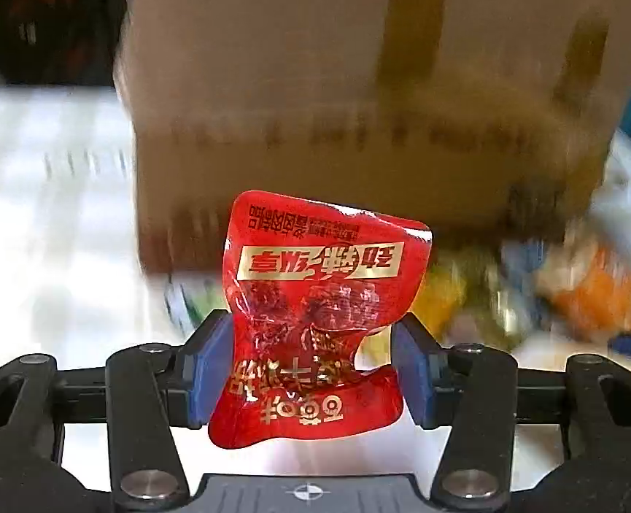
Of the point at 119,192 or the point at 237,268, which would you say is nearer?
the point at 237,268

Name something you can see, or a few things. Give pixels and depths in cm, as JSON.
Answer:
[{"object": "red snack packet", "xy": [318, 322], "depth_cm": 14.7}]

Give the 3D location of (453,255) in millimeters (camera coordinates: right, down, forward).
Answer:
(86, 0, 337)

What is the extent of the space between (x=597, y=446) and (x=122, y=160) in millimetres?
380

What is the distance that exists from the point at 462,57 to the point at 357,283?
158 mm

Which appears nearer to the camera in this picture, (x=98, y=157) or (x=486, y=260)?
(x=486, y=260)

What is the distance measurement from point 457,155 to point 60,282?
0.755ft

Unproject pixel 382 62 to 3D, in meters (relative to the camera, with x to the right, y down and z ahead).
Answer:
(0.031, -0.090, 0.241)

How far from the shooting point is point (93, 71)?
1180 millimetres

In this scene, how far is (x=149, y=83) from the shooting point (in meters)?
0.226

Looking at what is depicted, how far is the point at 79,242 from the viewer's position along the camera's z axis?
0.308m

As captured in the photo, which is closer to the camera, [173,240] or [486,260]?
[173,240]

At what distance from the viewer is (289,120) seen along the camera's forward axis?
0.251 metres

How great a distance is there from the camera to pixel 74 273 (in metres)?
0.287

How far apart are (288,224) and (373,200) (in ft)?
0.504

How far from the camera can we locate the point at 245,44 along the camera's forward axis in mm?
222

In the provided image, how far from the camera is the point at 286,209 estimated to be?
14.9 cm

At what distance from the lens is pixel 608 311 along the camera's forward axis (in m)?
0.267
